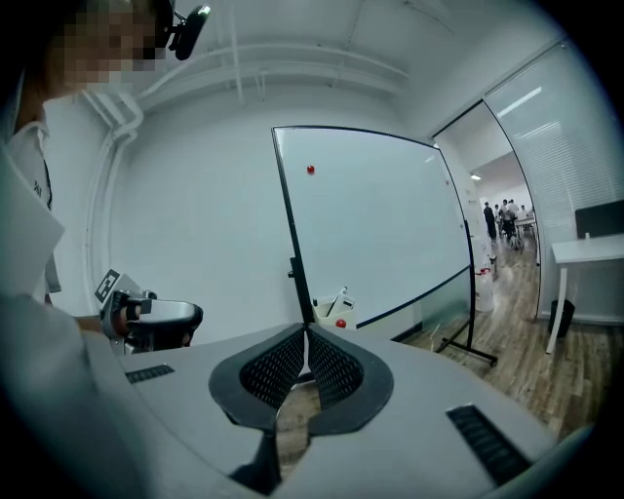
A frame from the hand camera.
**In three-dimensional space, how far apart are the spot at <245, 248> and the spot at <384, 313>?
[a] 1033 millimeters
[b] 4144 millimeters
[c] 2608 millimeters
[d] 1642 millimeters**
a

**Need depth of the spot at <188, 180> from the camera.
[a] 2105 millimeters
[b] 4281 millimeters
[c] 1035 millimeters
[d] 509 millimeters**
c

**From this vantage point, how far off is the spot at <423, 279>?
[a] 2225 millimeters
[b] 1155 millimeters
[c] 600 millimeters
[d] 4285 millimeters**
c

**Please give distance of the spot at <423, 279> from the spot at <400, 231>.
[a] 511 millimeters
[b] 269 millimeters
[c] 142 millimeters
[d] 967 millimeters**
b

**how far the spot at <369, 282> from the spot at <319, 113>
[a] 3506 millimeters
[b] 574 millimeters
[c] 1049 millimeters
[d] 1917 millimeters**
d

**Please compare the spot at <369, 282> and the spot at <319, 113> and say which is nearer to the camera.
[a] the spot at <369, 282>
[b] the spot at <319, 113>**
a

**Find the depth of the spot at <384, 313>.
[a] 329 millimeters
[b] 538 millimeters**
b

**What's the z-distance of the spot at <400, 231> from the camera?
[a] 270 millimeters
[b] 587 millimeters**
b

